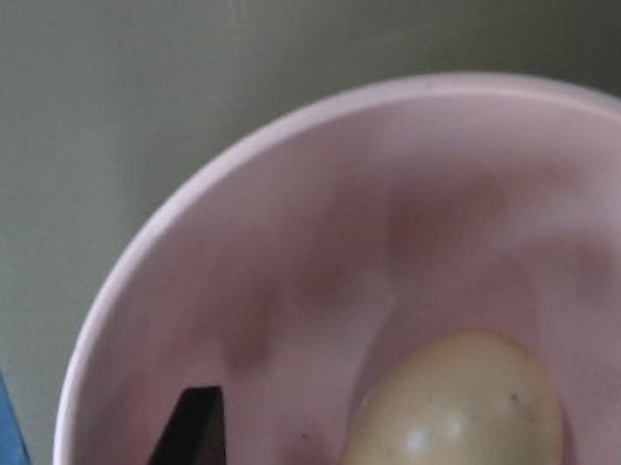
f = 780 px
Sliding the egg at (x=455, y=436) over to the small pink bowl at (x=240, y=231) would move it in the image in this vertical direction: up.
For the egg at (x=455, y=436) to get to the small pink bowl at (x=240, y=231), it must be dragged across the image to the left.
